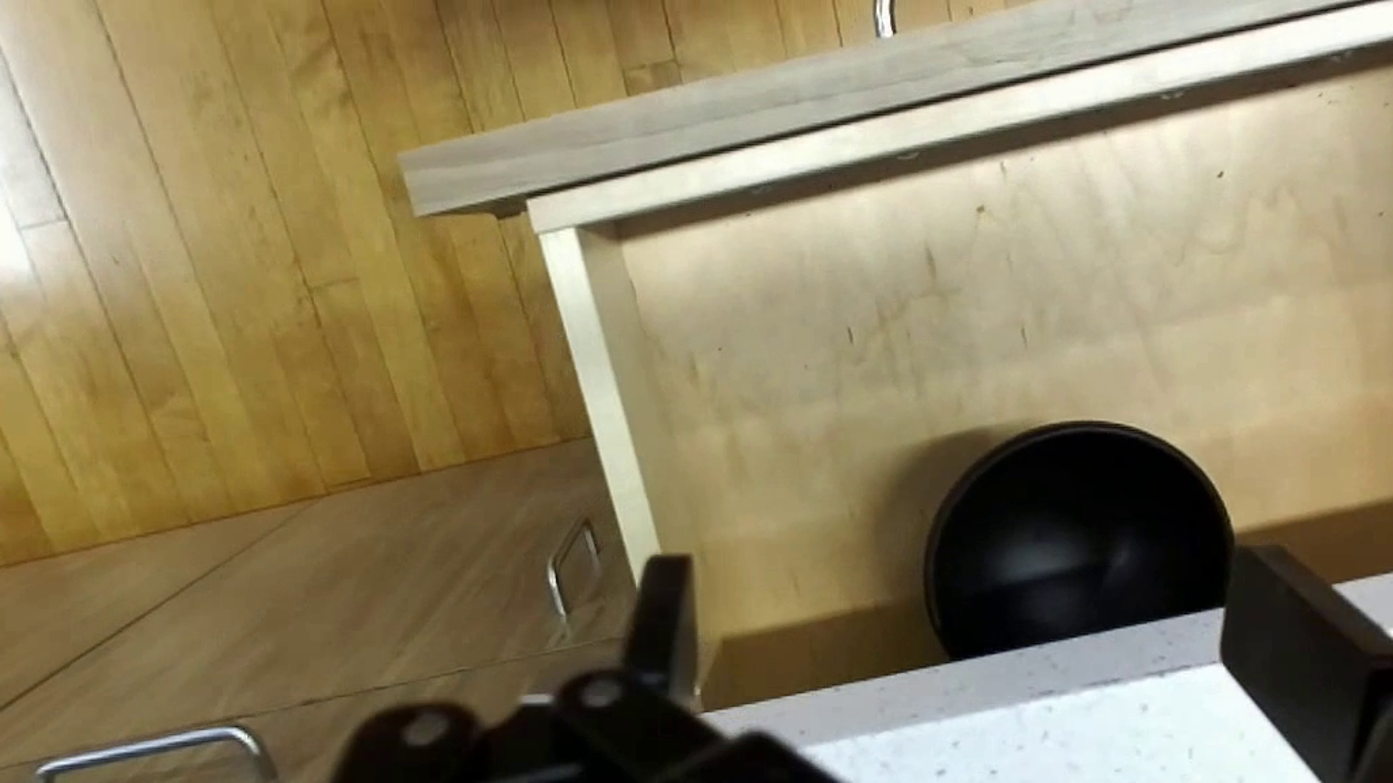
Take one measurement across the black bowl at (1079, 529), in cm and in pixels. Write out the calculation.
Physical span ~ 11.5 cm
Edges: (925, 558), (1221, 500)
Span in pixels = sqrt((1221 - 925)**2 + (558 - 500)**2) = 302 px
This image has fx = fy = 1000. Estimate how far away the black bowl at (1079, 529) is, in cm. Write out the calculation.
Distance = focal length * physical span / span in pixels = 1000 * 11.5 / 302 = 38.1 cm
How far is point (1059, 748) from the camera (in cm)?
31.1
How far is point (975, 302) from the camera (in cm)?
41.9
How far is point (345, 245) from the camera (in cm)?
111.1
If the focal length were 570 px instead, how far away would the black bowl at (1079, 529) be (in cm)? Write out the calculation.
Distance = focal length * physical span / span in pixels = 570 * 11.5 / 302 = 21.7 cm
